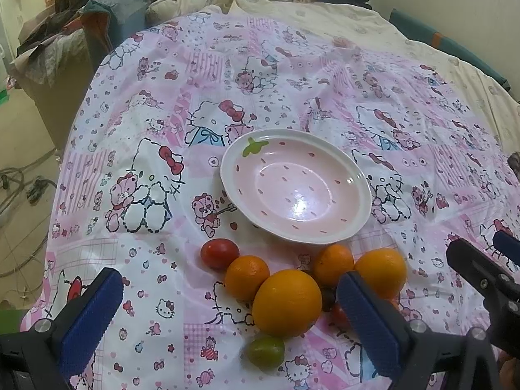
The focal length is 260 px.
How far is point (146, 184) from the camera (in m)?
0.29
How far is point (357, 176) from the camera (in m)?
0.33
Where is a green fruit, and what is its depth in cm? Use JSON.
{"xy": [265, 352], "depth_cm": 18.2}
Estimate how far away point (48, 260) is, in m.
0.27
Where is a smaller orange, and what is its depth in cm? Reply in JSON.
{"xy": [247, 271], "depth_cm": 22.0}
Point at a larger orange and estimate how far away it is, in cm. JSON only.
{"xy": [286, 307], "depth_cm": 18.8}
